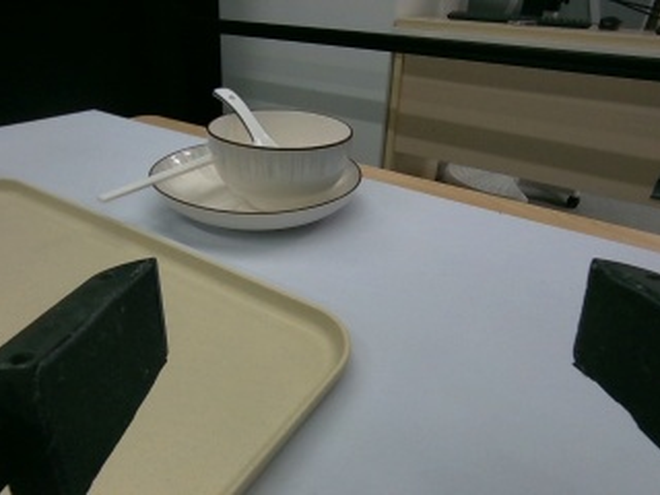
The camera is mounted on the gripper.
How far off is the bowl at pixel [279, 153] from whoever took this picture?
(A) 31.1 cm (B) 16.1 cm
(A) 31.1 cm
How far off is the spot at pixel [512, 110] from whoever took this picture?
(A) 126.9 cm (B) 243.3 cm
(A) 126.9 cm
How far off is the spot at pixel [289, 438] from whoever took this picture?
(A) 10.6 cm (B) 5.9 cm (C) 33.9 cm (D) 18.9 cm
(D) 18.9 cm
